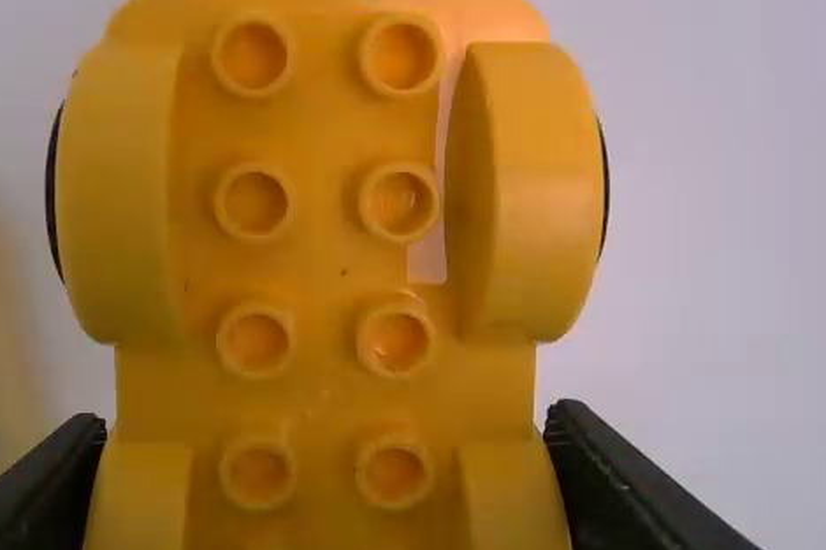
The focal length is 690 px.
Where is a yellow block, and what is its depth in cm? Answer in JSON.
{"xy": [327, 246], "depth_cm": 7.5}
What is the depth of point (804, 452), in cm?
27.6
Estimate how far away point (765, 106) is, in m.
0.278
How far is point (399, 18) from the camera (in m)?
0.072
